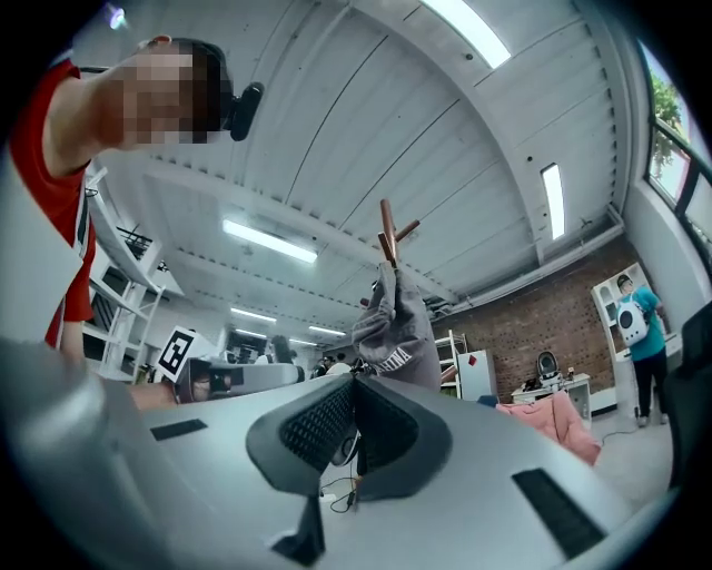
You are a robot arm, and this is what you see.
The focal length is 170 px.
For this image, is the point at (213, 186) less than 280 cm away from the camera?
Yes.
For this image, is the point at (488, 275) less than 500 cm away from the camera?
Yes.
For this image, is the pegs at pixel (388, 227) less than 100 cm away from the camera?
Yes.
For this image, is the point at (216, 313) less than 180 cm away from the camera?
No.
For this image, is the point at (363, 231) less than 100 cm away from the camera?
No.
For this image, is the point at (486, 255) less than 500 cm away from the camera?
Yes.
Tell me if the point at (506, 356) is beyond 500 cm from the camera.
No.
